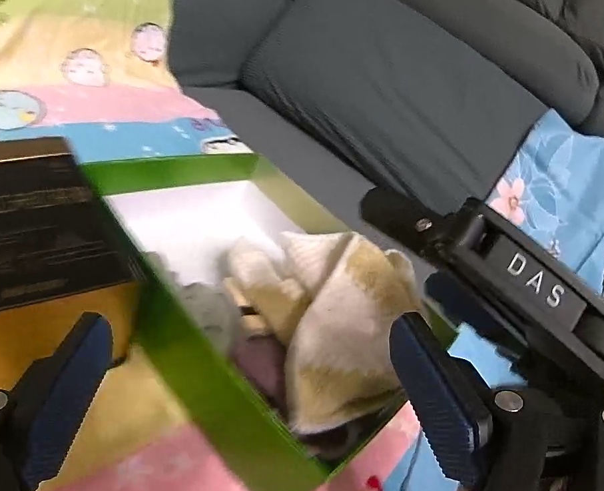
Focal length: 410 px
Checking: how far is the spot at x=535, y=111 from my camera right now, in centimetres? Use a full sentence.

The distance between the lens and the spot at x=535, y=111 is 66.5 cm.

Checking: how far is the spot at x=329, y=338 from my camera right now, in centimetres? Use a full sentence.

The distance between the lens and the spot at x=329, y=338 is 26.3 cm.

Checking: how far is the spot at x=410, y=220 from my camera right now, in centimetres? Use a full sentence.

The distance between the lens and the spot at x=410, y=220 is 15.3 cm.

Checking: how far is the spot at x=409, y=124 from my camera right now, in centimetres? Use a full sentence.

The distance between the lens and the spot at x=409, y=124 is 69.1 cm.

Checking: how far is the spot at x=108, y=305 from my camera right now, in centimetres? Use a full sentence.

The distance between the lens and the spot at x=108, y=305 is 19.8 cm.

